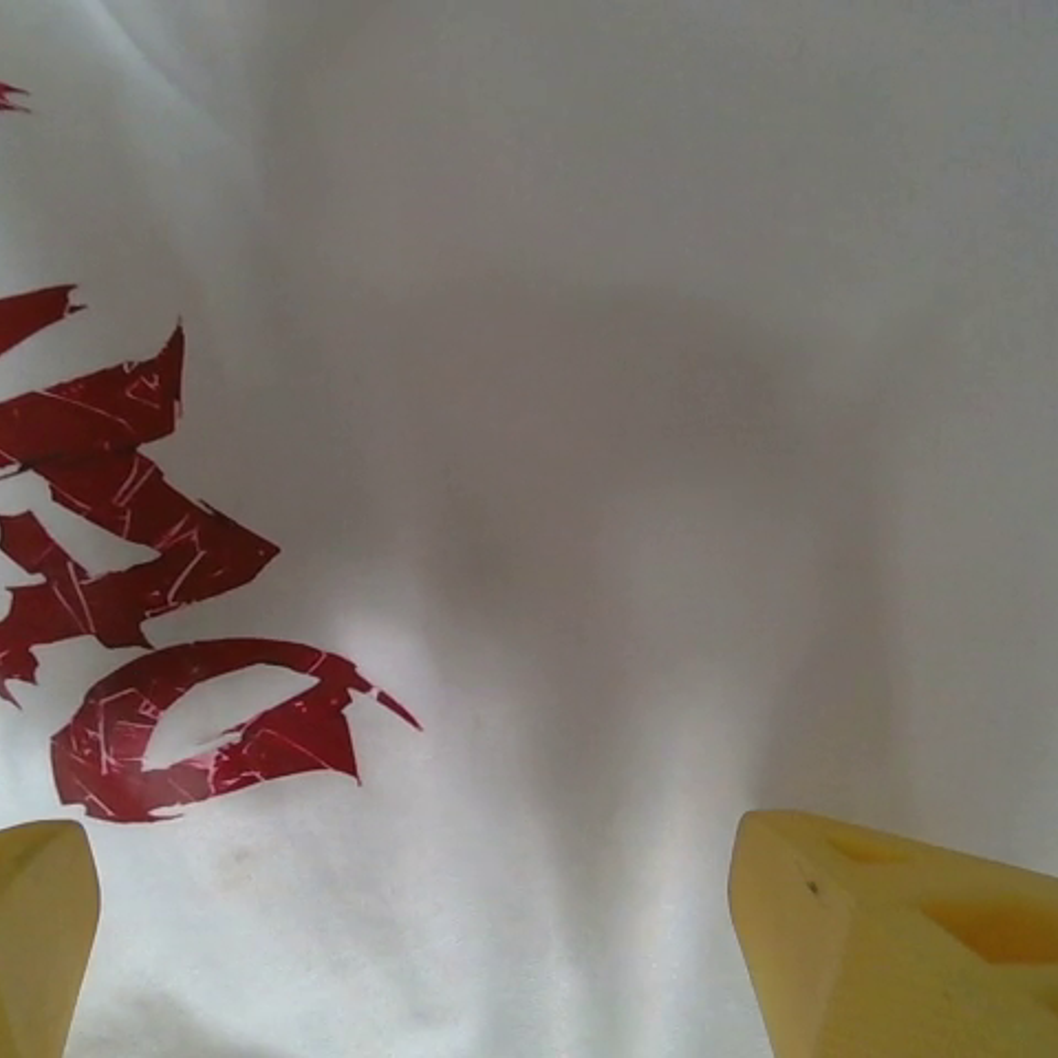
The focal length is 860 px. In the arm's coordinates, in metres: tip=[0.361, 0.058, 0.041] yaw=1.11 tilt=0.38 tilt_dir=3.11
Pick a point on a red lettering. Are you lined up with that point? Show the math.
Red lettering: pixel (300, 737)
Where the gripper would land: (445, 761)
Error right in the image ≈ -0.021 m
Error up in the image ≈ 0.003 m
Image right, in the arm's axes = (cos(yaw), sin(yaw)) = (cos(1.11), sin(1.11)) = (0.445, 0.896)
Image up, in the arm's axes = (-sin(yaw), cos(yaw)) = (-0.896, 0.445)
Move = error right * image right + error up * image up = -0.021 * (0.445, 0.896) + 0.003 * (-0.896, 0.445) = (-0.012, -0.017) m
Target = tip + move = (0.361, 0.058) + (-0.012, -0.017) = (0.349, 0.041) m
Length of the move = sqrt((-0.012)^2 + (-0.017)^2) = 0.021 m
Lined up (within 0.02 m)? 0.021 >= 0.02, so no
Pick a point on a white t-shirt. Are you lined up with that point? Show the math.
White t-shirt: pixel (404, 461)
Where the gripper would land: (445, 761)
Error right in the image ≈ -0.004 m
Error up in the image ≈ 0.042 m
Image right, in the arm's axes = (cos(yaw), sin(yaw)) = (cos(1.11), sin(1.11)) = (0.445, 0.896)
Image up, in the arm's axes = (-sin(yaw), cos(yaw)) = (-0.896, 0.445)
Move = error right * image right + error up * image up = -0.004 * (0.445, 0.896) + 0.042 * (-0.896, 0.445) = (-0.039, 0.015) m
Target = tip + move = (0.361, 0.058) + (-0.039, 0.015) = (0.322, 0.073) m
Length of the move = sqrt((-0.039)^2 + 0.015^2) = 0.042 m
Lined up (within 0.02 m)? 0.042 >= 0.02, so no
